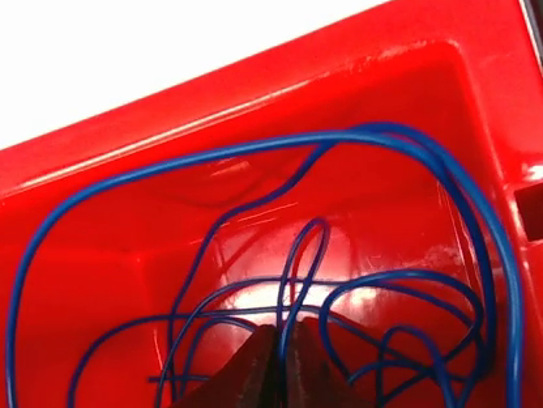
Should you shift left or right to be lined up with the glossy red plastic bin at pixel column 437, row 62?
right
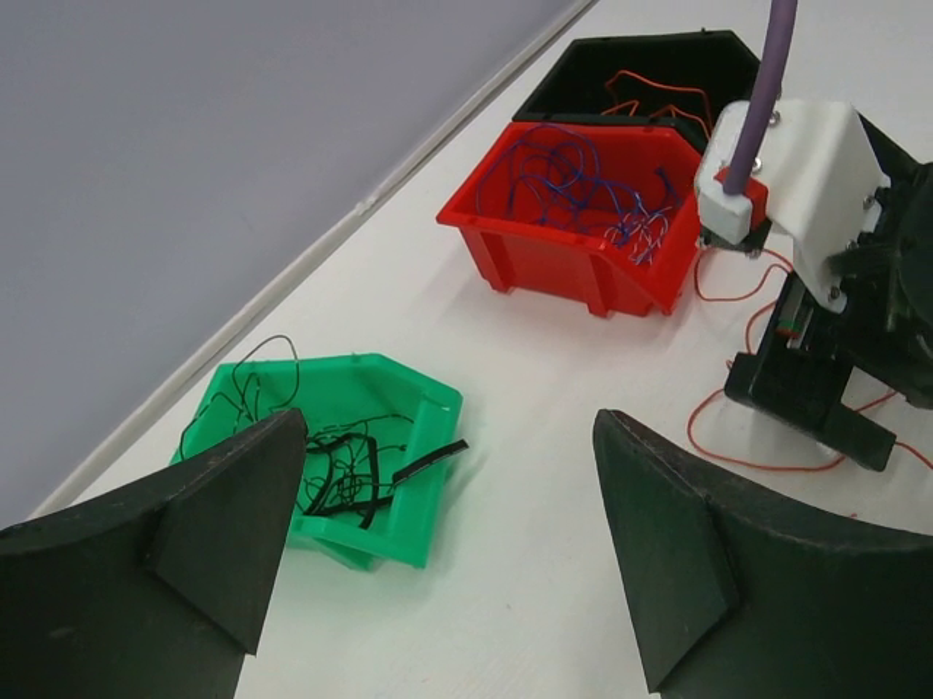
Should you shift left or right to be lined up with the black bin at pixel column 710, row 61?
right
